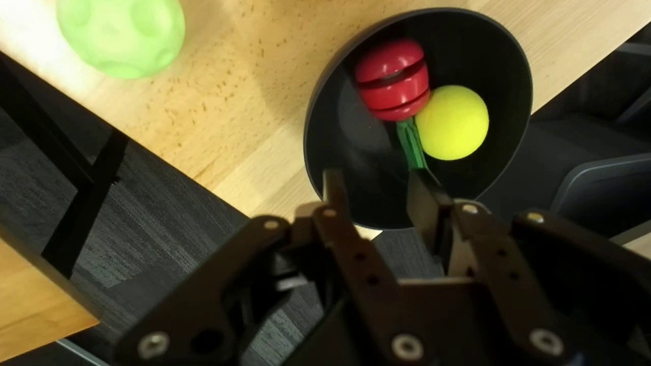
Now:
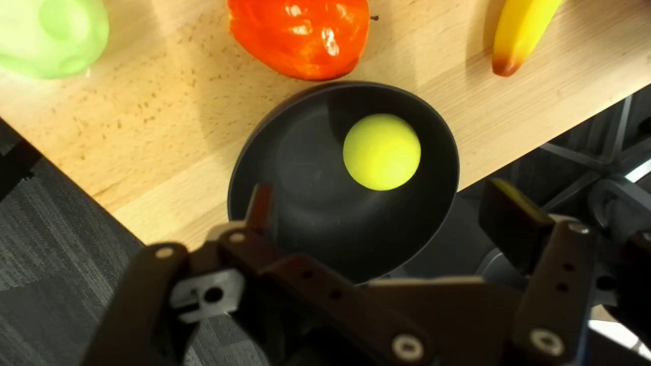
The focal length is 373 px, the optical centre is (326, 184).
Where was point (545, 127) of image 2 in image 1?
[635, 15]
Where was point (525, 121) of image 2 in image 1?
[607, 15]
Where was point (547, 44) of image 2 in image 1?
out of view
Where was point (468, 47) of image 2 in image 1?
out of view
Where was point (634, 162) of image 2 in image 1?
out of view
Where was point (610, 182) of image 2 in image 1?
out of view
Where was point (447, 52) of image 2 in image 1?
out of view
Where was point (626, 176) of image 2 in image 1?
out of view
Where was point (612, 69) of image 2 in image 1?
out of view
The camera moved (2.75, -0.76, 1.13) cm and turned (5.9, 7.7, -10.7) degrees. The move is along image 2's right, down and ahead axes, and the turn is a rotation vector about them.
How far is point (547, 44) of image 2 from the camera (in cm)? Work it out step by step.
Match in image 1: out of view, so can't triangulate
Depth by eye ≈ 31.9 cm
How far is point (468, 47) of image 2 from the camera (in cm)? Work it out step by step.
Match in image 1: out of view, so can't triangulate
Depth by eye ≈ 30.3 cm
